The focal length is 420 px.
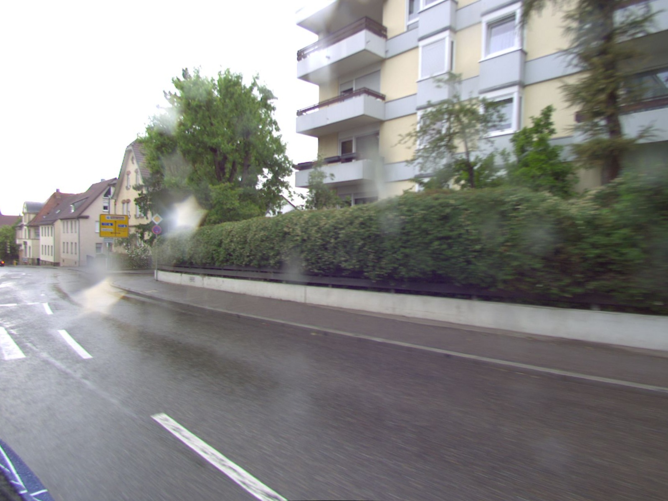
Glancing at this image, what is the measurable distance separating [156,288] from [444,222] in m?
15.0

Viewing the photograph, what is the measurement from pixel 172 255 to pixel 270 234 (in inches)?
315

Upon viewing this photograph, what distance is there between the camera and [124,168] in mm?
45515

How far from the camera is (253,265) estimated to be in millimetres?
13203

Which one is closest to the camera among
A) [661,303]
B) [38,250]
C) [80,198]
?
[661,303]

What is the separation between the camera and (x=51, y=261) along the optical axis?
223 feet

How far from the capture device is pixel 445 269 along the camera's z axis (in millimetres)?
7828

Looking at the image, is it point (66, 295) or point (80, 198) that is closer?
point (66, 295)

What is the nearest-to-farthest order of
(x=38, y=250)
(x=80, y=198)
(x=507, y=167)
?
(x=507, y=167), (x=80, y=198), (x=38, y=250)

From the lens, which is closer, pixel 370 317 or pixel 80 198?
pixel 370 317

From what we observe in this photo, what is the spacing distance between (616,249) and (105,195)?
65492mm

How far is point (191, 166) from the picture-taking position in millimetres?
21334

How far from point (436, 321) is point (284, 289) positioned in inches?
200

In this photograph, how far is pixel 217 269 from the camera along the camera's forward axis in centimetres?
1513

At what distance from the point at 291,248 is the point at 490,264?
566 cm

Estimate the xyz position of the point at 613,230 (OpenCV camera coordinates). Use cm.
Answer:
(394, -28, 586)

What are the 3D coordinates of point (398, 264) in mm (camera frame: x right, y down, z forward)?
(1345, 271, 8594)

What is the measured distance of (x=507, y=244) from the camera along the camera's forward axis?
22.4 ft

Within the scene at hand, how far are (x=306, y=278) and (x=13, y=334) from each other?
657 centimetres

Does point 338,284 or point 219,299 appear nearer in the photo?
point 338,284

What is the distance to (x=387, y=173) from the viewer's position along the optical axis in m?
18.8

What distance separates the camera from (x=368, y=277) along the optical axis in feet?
31.3

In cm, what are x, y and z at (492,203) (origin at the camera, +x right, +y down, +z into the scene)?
(279, -81, 731)
